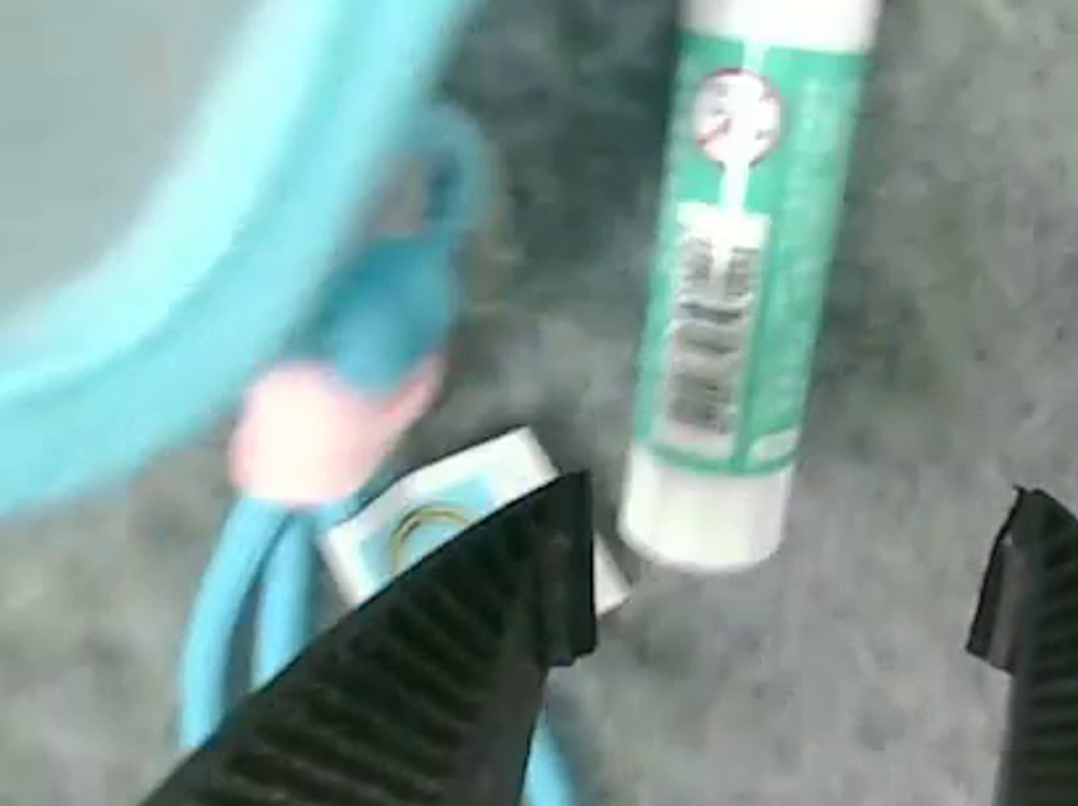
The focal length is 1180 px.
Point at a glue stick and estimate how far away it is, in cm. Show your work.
Pixel: (760, 317)
Edge pixels: (661, 174), (841, 204)
Size in the image = sqrt((841 - 661)^2 + (204 - 174)^2) = 182 px
Real size ≈ 2.0 cm
Distance = focal length * real size / size in the image = 1180 * 2.0 / 182 = 13.0 cm
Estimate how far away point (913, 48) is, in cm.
14.1
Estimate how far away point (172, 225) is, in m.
0.081
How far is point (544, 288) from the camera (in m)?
0.148
